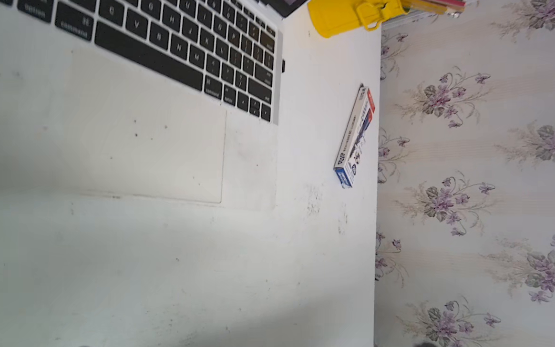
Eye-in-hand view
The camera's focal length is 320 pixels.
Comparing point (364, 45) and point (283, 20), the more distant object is point (364, 45).
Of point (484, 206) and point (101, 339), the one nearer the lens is point (101, 339).
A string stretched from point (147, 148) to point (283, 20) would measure 246 mm.
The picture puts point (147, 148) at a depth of 236 mm.
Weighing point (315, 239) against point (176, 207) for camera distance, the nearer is point (176, 207).
